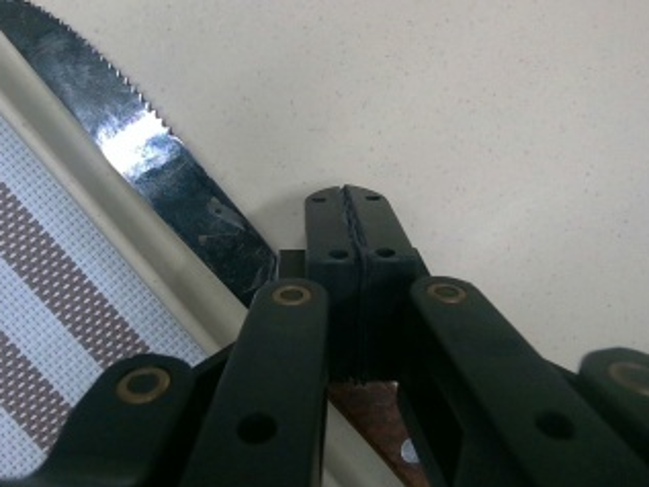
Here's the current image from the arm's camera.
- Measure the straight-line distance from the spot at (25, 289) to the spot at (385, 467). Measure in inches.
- 4 in.
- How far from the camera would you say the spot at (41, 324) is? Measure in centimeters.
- 11 cm.
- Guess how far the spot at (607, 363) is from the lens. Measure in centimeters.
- 6 cm.
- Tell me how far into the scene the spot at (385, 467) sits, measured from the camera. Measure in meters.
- 0.11 m.
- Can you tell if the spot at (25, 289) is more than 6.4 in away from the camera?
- No.
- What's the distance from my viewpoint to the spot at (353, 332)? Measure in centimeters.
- 8 cm.
